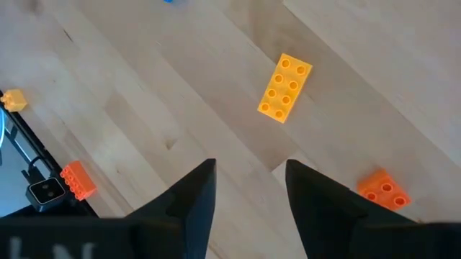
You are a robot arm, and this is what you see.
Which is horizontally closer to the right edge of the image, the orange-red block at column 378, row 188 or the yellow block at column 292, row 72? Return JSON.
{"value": "the orange-red block"}
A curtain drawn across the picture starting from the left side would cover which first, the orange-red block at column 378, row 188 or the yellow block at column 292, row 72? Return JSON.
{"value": "the yellow block"}
